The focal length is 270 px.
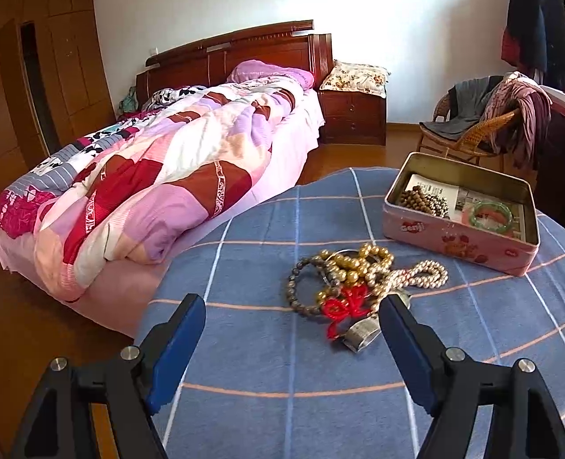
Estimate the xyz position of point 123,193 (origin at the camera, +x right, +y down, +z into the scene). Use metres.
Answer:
(-0.471, -0.103, 0.713)

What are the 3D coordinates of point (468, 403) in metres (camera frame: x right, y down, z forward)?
(0.046, 0.044, 0.046)

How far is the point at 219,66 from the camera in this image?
2112 millimetres

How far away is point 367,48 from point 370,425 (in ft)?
8.275

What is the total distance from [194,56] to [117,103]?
1387mm

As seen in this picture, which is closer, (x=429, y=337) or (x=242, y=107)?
(x=429, y=337)

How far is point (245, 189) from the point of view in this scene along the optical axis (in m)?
0.734

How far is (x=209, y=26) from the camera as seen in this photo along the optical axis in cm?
204.4

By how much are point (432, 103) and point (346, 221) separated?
240.7cm

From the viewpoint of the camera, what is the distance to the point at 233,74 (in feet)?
6.278

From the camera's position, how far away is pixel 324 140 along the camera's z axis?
216.7 centimetres

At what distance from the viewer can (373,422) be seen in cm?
15.6

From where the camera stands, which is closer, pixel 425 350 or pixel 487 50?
pixel 425 350

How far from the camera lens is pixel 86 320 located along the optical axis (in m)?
0.926

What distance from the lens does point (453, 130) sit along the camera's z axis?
108.5 cm

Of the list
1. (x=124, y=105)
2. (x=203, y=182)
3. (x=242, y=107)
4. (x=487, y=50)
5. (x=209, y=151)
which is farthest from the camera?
(x=124, y=105)

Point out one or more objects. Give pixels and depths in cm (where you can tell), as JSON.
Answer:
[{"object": "patchwork quilt", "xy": [154, 184]}, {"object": "open pink tin", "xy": [462, 241], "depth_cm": 25.3}, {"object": "green bangle", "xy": [490, 215]}, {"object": "blue checked cloth", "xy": [269, 367], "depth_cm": 20.7}, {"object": "red knot charm", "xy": [344, 307], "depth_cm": 22.3}, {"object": "metal watch band", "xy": [361, 334]}]

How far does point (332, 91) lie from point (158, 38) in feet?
6.552
